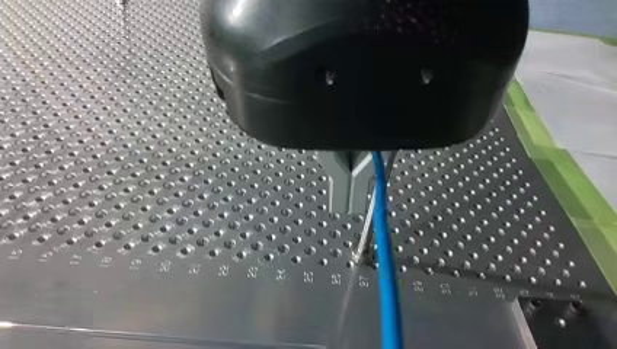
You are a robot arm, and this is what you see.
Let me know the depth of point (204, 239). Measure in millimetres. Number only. 331
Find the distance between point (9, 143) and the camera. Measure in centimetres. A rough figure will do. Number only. 39
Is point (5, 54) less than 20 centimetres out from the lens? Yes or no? no
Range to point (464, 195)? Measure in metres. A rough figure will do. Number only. 0.41
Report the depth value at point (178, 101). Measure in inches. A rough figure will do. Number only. 19
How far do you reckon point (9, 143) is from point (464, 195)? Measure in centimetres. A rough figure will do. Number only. 41
